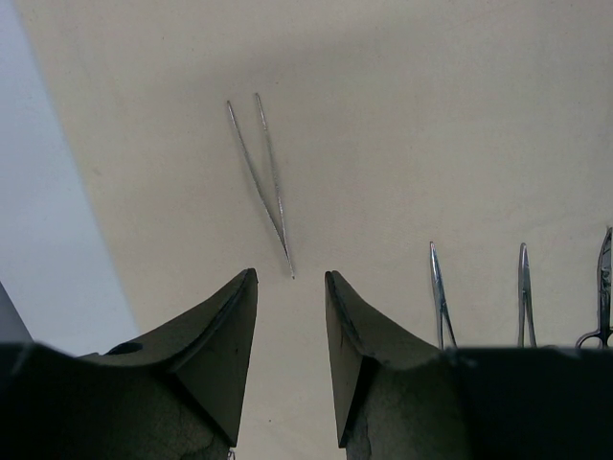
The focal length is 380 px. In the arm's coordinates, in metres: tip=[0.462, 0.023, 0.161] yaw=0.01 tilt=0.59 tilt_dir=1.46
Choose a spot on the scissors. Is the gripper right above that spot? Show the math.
Scissors: at (603, 333)
Going straight down, the gripper lands at: (285, 201)
Offset right in the image ≈ 0.296 m
Offset up in the image ≈ -0.129 m
Image right, in the arm's axes = (cos(yaw), sin(yaw)) = (cos(0.01), sin(0.01)) = (1.000, 0.010)
Image up, in the arm's axes = (-sin(yaw), cos(yaw)) = (-0.010, 1.000)
Move = offset right × image right + offset up × image up = 0.296 × (1.000, 0.010) + (-0.129) × (-0.010, 1.000) = (0.297, -0.126) m
Goal = tip + move = (0.462, 0.023) + (0.297, -0.126) = (0.759, -0.103) m
Length of the move = √(0.297² + (-0.126)²) = 0.323 m
Lined up (within 0.02 m)? 0.323 ≥ 0.02, so no
